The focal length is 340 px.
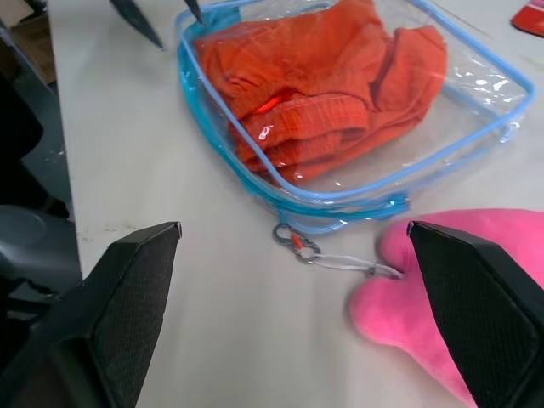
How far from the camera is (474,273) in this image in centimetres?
7.1

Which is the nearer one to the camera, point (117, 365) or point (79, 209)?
point (117, 365)

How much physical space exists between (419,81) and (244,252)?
16.9cm

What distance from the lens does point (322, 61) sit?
0.246 m

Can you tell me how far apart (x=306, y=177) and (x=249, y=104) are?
0.065 meters

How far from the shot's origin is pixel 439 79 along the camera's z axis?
234mm

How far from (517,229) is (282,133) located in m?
0.135

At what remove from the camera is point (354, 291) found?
8.05 inches

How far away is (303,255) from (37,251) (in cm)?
33.5

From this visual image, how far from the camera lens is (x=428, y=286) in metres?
0.091

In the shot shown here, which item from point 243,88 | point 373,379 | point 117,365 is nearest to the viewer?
point 117,365

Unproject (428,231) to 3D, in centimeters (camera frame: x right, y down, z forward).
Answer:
(4.5, 0.8, 9.3)

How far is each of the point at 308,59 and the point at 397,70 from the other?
0.065m

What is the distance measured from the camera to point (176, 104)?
317 mm

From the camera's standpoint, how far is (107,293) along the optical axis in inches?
2.38

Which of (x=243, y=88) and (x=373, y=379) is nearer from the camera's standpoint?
(x=373, y=379)

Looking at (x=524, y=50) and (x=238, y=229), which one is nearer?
(x=238, y=229)

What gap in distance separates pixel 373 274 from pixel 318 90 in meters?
0.126

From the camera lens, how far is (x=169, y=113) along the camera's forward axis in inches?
12.28

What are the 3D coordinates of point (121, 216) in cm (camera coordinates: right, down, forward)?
(-11.2, 1.0, 25.7)

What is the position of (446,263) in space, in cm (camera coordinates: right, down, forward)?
(4.5, 1.5, 8.3)

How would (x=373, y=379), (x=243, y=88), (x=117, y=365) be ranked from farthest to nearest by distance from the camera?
(x=243, y=88), (x=373, y=379), (x=117, y=365)

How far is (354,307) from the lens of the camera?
0.604 feet
